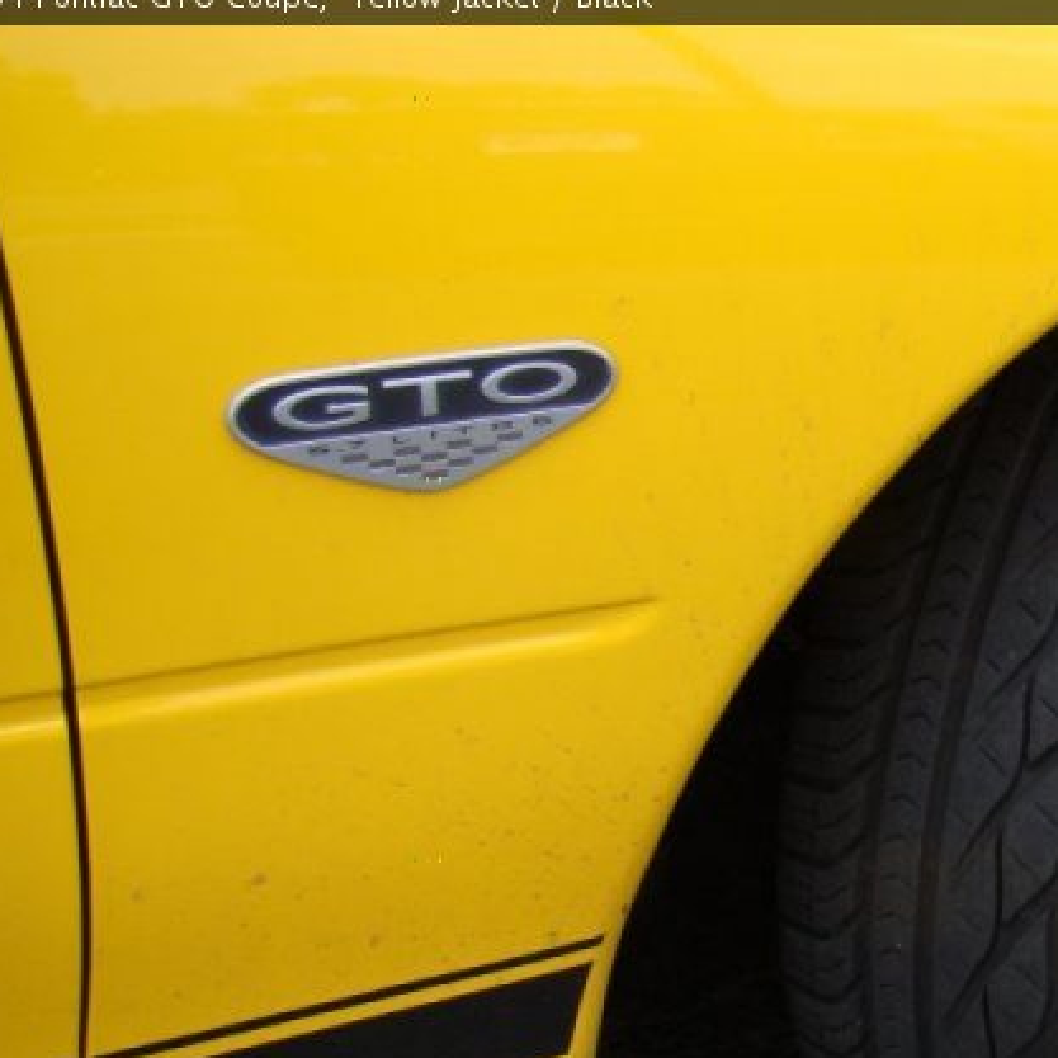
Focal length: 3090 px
Query: how long is the gto badge at x=424, y=412
I need it in metres. Reply in plain English.
Result: It's 0.15 metres long.
Query: For this image, determine the depth of the gto badge at x=424, y=412. I need it in metres. Reply in plain English.
Result: Roughly 1.21 metres.
